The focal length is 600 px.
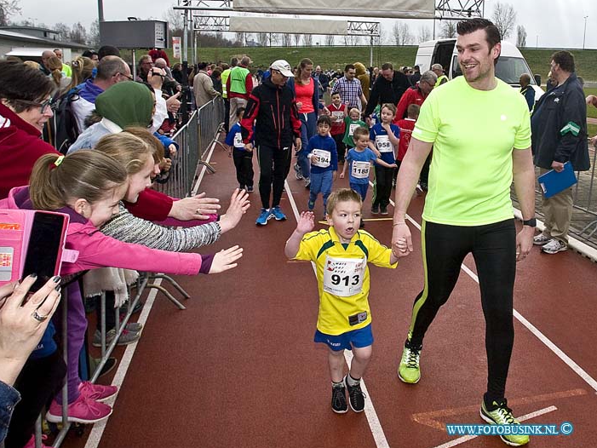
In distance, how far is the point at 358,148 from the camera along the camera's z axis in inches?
331

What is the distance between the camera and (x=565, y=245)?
7.47m

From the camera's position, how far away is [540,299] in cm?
601

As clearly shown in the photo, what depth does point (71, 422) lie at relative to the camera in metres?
3.56

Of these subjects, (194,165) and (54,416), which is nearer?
(54,416)

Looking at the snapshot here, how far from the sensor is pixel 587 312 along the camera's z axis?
18.6 ft

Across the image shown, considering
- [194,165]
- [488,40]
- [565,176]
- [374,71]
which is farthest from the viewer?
[374,71]

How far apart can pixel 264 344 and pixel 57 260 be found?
9.74 feet

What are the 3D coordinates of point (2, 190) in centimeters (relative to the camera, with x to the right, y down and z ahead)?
(-179, -20, 368)

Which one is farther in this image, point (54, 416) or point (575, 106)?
point (575, 106)

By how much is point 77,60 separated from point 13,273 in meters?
6.52

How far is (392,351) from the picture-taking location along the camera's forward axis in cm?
487

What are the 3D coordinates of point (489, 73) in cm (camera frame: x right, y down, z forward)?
(111, -87, 349)

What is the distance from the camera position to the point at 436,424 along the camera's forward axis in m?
3.84

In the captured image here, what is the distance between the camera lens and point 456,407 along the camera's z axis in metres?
4.03

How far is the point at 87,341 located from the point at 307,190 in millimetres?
7451

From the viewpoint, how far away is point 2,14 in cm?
4966

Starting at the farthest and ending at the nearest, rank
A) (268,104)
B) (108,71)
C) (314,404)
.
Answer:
(268,104) > (108,71) > (314,404)

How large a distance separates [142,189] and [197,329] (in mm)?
2083

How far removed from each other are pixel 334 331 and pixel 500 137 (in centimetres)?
151

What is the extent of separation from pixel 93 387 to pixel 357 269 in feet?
6.13

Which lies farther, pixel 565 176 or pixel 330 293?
pixel 565 176

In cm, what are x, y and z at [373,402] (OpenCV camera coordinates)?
(51, 122, 412)
